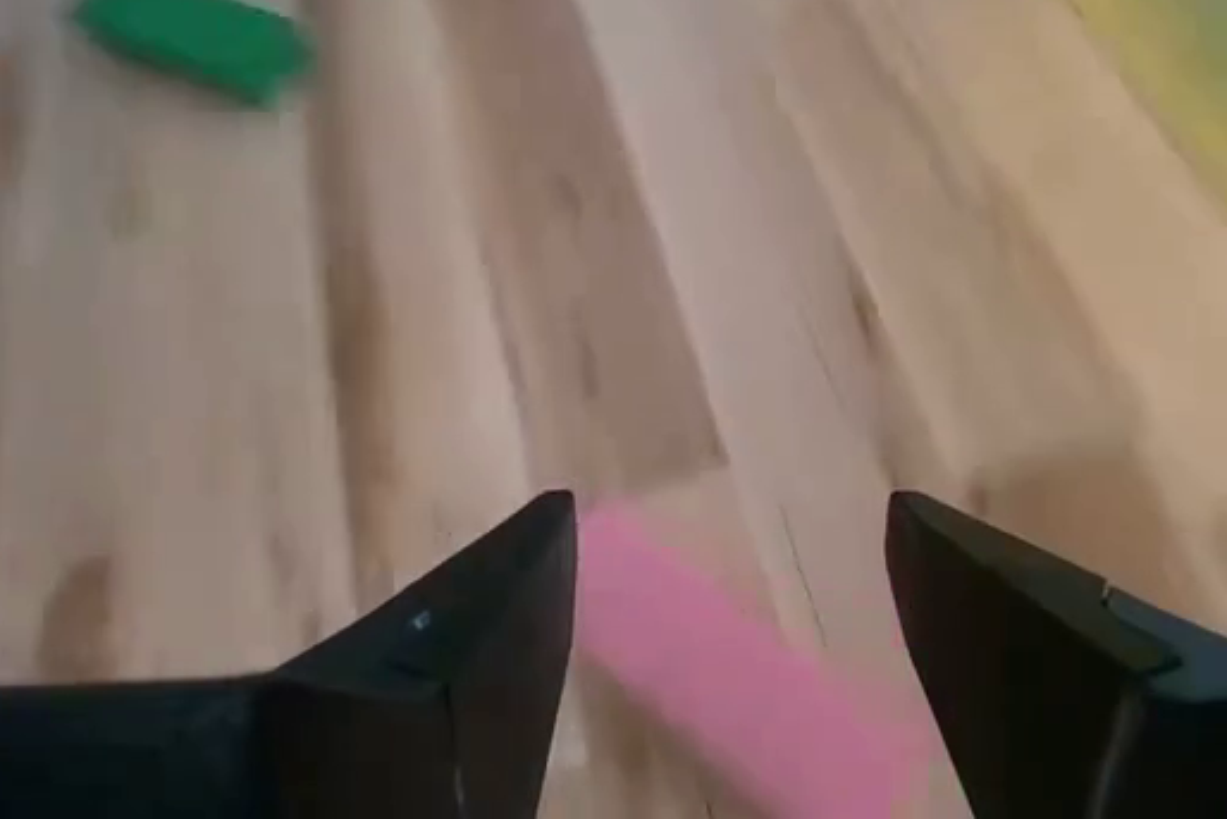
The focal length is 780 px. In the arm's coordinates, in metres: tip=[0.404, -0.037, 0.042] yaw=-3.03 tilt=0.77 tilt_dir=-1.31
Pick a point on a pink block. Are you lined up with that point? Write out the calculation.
Pink block: pixel (822, 760)
Where the gripper would land if lowered straight down: (765, 579)
Gap right in the picture ≈ 0.008 m
Gap up in the picture ≈ -0.032 m
Picture right, in the arm's axes = (cos(yaw), sin(yaw)) = (cos(-3.03), sin(-3.03)) = (-0.994, -0.111)
Picture up, in the arm's axes = (-sin(yaw), cos(yaw)) = (0.111, -0.994)
Move = gap right × picture right + gap up × picture up = 0.008 × (-0.994, -0.111) + (-0.032) × (0.111, -0.994) = (-0.012, 0.031) m
Target = tip + move = (0.404, -0.037) + (-0.012, 0.031) = (0.392, -0.006) m
Length of the move = √((-0.012)² + 0.031²) = 0.033 m
Lined up (within 0.02 m)? 0.033 ≥ 0.02, so no
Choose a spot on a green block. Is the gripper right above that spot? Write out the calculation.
Green block: pixel (161, 20)
Where the gripper would land if lowered straight down: (765, 579)
Gap right in the picture ≈ -0.162 m
Gap up in the picture ≈ 0.155 m
Picture right, in the arm's axes = (cos(yaw), sin(yaw)) = (cos(-3.03), sin(-3.03)) = (-0.994, -0.111)
Picture up, in the arm's axes = (-sin(yaw), cos(yaw)) = (0.111, -0.994)
Move = gap right × picture right + gap up × picture up = -0.162 × (-0.994, -0.111) + 0.155 × (0.111, -0.994) = (0.178, -0.136) m
Target = tip + move = (0.404, -0.037) + (0.178, -0.136) = (0.582, -0.173) m
Length of the move = √(0.178² + (-0.136)²) = 0.224 m
Lined up (within 0.02 m)? 0.224 ≥ 0.02, so no
